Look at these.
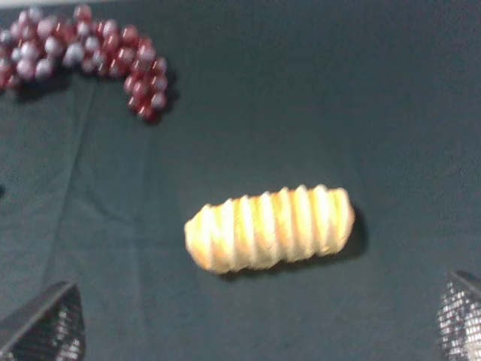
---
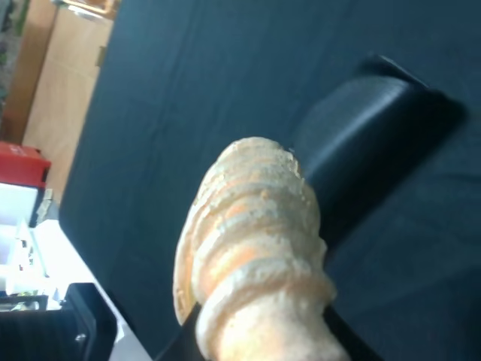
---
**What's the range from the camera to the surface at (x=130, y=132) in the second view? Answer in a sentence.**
The distance from the camera to the surface at (x=130, y=132) in the second view is 22.3 in.

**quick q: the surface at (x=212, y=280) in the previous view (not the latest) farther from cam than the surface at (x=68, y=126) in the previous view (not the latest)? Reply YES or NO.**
NO.

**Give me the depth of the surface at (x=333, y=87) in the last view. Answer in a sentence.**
The distance between the lens and the surface at (x=333, y=87) in the last view is 13.4 in.

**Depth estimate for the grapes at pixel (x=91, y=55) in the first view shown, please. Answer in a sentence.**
In camera coordinates, the grapes at pixel (x=91, y=55) in the first view shown has a depth of 21.2 in.

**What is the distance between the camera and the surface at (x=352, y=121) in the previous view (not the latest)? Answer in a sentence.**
From where the picture was taken, the surface at (x=352, y=121) in the previous view (not the latest) is about 19.7 in away.

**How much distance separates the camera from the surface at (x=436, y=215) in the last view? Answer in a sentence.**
The surface at (x=436, y=215) in the last view is at a depth of 10.6 in.

